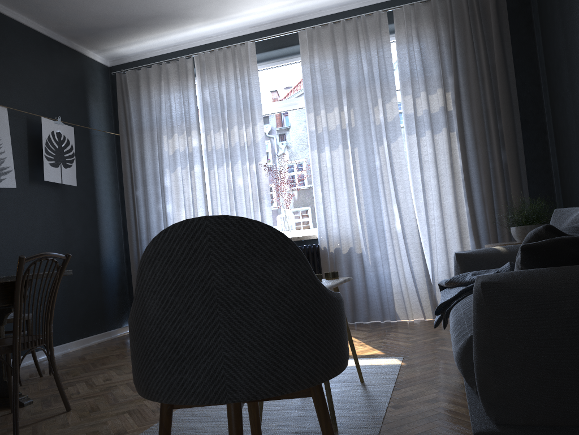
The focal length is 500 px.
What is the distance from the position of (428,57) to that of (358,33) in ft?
2.22

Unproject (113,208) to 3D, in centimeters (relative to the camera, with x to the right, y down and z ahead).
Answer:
(-190, -18, 540)

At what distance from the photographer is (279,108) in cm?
520

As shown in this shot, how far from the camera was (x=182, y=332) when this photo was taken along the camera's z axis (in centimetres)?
123

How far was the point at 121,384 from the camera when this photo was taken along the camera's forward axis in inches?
121

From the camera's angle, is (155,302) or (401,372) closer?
(155,302)

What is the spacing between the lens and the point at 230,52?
196 inches

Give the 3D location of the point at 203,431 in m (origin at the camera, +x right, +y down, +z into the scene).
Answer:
(-0.35, 0.85, 2.06)

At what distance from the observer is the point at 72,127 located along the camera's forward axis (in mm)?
4761

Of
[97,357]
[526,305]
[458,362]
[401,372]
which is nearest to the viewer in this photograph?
[526,305]

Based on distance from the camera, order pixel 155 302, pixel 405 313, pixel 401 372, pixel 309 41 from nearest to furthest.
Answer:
pixel 155 302
pixel 401 372
pixel 405 313
pixel 309 41

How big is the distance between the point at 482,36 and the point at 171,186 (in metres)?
3.21

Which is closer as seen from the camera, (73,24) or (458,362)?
(458,362)

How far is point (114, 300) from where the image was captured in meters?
5.25

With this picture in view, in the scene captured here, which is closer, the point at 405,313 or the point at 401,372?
the point at 401,372

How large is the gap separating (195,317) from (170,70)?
4513mm

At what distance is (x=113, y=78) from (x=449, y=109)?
3.63 meters

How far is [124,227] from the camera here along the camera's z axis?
5.51m

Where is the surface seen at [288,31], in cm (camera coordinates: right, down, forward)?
(-1, -193, 499)

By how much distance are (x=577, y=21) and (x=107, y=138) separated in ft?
14.6

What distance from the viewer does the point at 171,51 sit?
5359mm

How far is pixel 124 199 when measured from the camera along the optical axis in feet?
18.1

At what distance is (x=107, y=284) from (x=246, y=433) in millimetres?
3602
